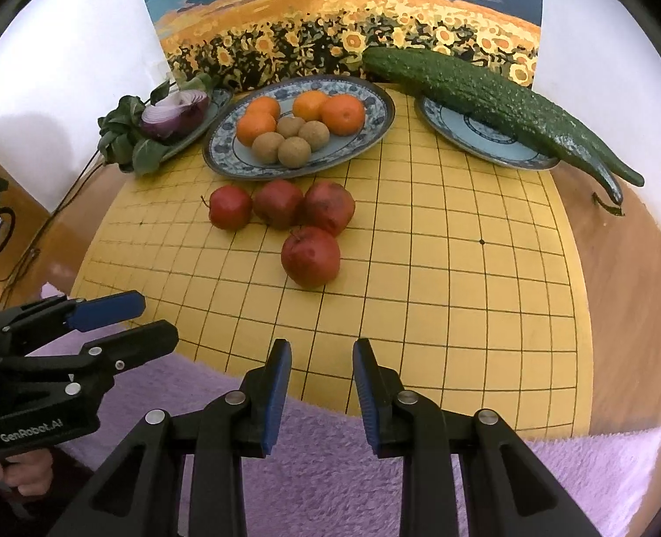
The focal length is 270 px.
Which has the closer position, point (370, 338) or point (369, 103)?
point (370, 338)

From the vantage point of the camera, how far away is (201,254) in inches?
7.00

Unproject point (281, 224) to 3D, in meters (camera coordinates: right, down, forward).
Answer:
(-0.030, -0.028, 0.164)

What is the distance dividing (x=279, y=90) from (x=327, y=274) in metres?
0.241

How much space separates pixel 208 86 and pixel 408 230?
0.320 meters

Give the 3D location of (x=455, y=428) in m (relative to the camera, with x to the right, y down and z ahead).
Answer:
(0.038, 0.048, 0.064)

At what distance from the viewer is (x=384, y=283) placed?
14.9 cm

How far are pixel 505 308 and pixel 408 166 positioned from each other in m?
0.123

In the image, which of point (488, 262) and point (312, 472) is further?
point (488, 262)

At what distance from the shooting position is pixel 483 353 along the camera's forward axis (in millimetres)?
122

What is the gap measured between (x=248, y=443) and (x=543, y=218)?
0.726ft

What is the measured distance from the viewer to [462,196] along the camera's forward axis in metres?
0.169

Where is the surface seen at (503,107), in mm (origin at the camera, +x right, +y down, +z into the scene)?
(141, -131, 155)

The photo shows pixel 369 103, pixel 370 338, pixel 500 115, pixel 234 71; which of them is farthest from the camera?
pixel 234 71

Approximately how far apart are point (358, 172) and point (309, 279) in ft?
0.321

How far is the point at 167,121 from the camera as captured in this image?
21.1cm

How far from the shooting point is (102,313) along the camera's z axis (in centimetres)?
12.4

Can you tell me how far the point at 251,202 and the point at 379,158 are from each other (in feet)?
0.337

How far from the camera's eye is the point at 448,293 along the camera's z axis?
0.141 metres

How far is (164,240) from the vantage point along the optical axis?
0.192 meters

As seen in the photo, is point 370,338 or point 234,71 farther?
point 234,71

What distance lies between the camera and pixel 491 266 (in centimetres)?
14.3

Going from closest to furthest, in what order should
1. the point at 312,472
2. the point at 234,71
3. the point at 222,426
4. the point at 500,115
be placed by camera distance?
1. the point at 222,426
2. the point at 312,472
3. the point at 500,115
4. the point at 234,71
